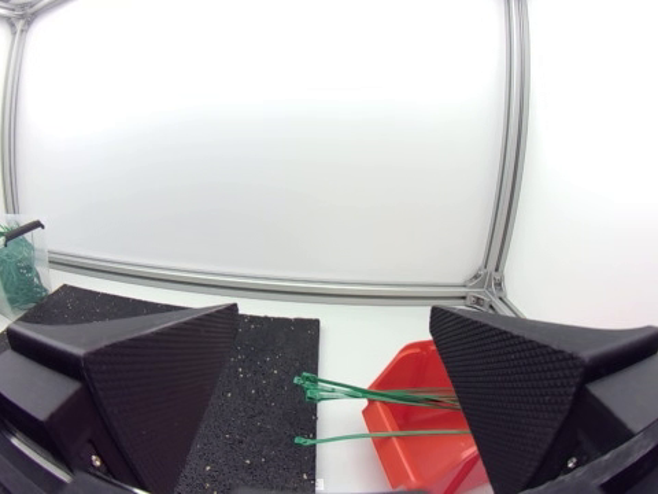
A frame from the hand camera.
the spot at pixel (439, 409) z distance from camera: 13.0 inches
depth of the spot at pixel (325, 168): 23.1 inches
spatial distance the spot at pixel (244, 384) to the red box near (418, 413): 8.8 inches
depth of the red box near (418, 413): 12.8 inches
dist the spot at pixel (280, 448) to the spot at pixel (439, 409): 7.6 inches
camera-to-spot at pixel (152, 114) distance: 21.4 inches
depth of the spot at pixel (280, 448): 11.2 inches
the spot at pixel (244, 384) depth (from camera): 14.8 inches
